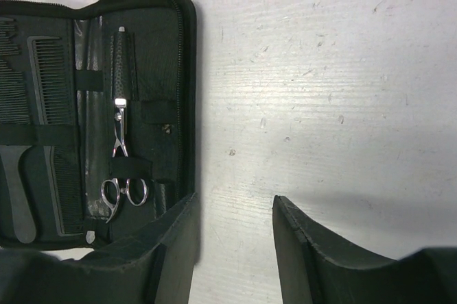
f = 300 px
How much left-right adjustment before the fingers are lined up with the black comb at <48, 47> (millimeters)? Best guess: 164mm left.
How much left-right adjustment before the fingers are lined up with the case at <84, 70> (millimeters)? Best guess: 133mm left.
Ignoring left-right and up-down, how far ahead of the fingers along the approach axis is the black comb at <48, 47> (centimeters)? Roughly 16.0cm.
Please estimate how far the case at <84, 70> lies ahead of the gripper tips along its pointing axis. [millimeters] 147mm ahead.
